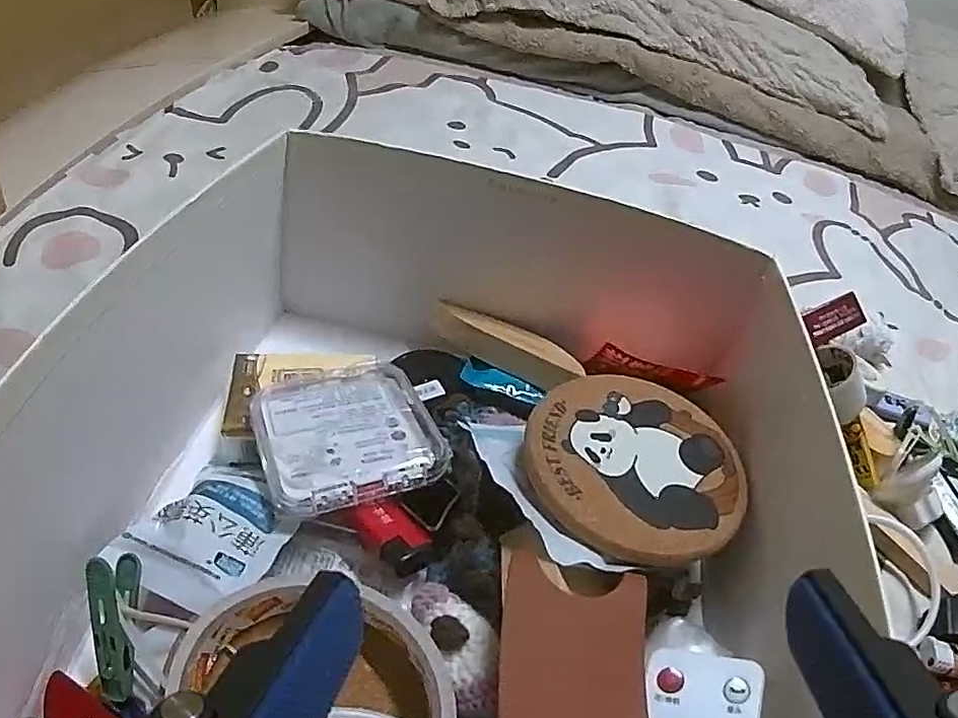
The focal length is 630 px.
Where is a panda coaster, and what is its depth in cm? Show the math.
Position in the image: (623, 460)
Opposite edges: (529, 418), (740, 523)
Size in pixels = sqrt((740 - 529)**2 + (523 - 418)**2) = 236 px
Physical size ~ 9.6 cm
Distance from the camera = focal length * physical size / size in pixels = 630 * 9.6 / 236 = 25.6 cm
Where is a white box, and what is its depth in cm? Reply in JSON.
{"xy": [341, 240], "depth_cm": 31.1}
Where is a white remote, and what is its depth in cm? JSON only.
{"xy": [702, 699], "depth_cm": 17.9}
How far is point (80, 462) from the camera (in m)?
0.168
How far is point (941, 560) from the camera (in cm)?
32.2
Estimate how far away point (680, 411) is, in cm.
28.2
